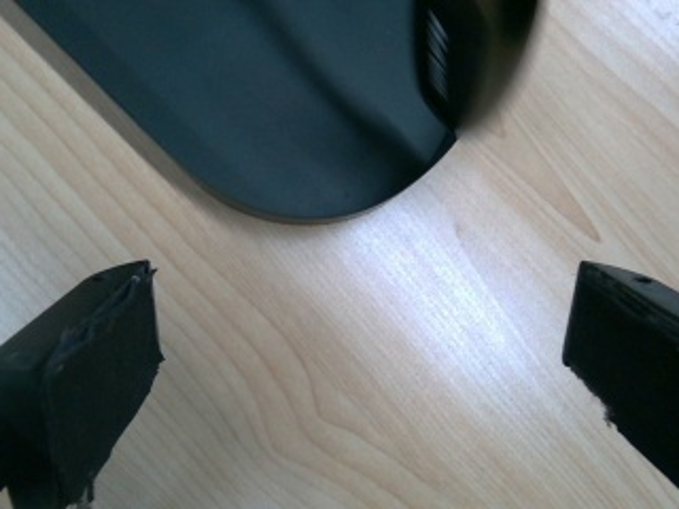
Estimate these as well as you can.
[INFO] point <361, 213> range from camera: 216 mm
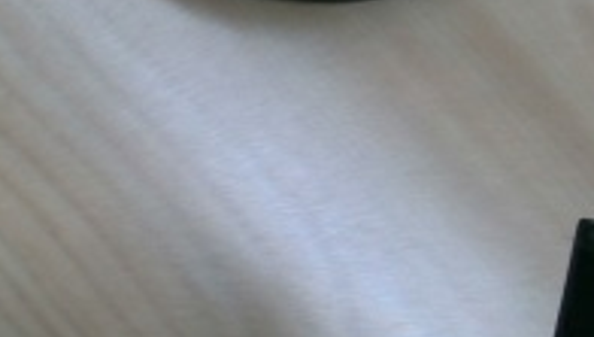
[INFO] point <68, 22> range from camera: 164 mm
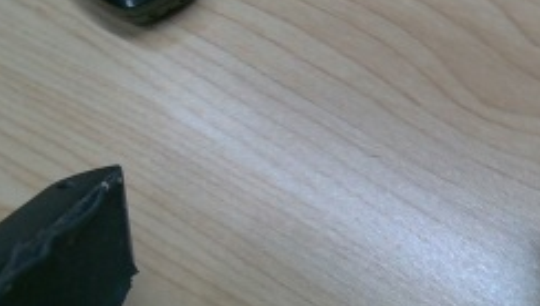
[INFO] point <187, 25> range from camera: 153 mm
